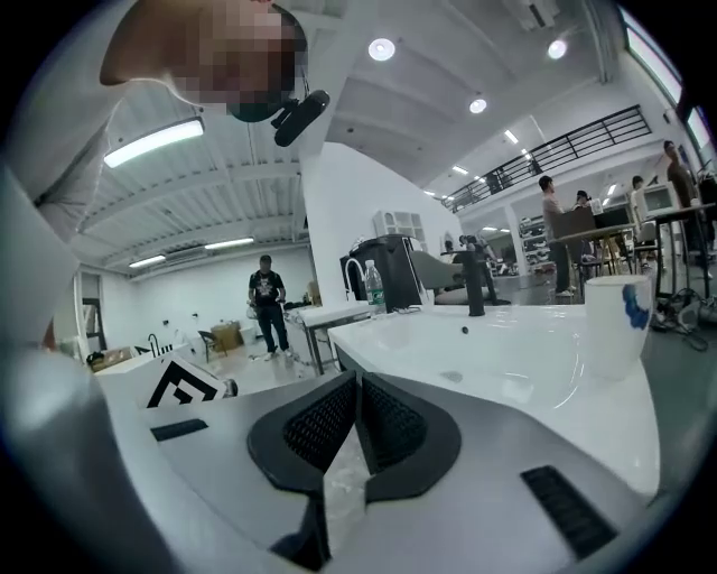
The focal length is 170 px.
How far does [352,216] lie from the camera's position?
2638mm

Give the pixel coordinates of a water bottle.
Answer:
[372,289]

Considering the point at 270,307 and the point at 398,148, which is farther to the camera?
the point at 398,148

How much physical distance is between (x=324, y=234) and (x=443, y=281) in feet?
4.359

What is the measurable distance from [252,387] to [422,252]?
2273 mm

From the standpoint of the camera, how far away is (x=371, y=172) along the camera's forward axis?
2.913 m

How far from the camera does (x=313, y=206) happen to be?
69.04 inches

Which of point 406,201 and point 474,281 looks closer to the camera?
point 474,281

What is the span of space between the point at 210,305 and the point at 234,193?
3.157 m

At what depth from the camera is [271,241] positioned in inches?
162.47

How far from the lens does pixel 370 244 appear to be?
4.853 ft

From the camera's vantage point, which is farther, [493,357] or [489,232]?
[489,232]

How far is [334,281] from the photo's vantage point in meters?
1.753

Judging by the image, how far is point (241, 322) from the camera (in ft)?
12.946

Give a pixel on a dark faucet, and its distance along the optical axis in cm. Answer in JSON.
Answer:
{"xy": [475, 287], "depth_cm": 39.4}

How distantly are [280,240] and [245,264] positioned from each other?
114.4 cm

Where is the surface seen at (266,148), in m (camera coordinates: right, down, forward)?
(-1.165, -1.734, 1.570)

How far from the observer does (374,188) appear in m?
2.888

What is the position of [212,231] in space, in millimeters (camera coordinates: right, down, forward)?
(-3154, -1222, 2818)
